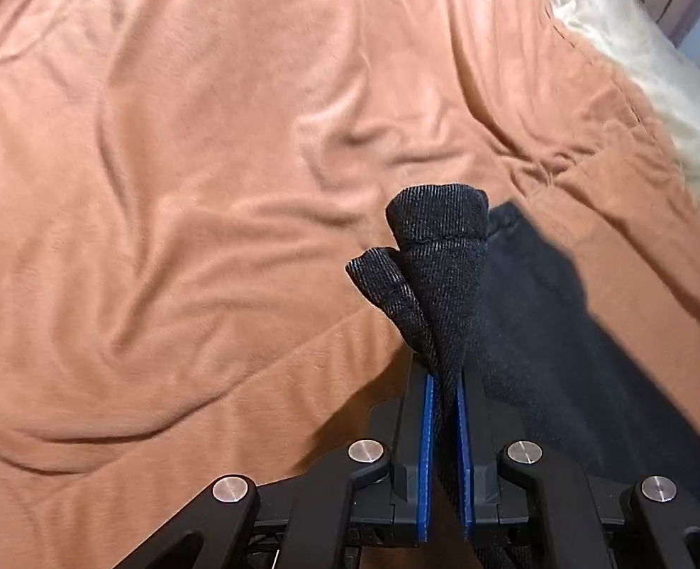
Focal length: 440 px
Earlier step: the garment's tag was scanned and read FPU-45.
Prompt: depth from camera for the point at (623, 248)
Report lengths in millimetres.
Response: 333 millimetres.

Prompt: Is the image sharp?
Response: The pinched fabric and the gripper look fairly sharp, while the dark cloth behind them is softer.

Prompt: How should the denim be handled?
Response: Keep a firm grip on the pinched hem and move it slowly so the fabric doesn't slip or bunch up.

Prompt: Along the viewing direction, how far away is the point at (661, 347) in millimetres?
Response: 288 millimetres.

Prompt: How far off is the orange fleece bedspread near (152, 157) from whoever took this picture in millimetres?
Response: 258 millimetres.

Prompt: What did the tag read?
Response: The tag read FPU-45.

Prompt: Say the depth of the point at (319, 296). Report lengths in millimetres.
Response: 263 millimetres.

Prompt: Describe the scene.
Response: A black gripper with blue-lined jaws is pinching the hem of a dark denim garment. The rest of the garment lies on a rumpled, soft orange cover. Some pale fabric shows in the upper right corner.

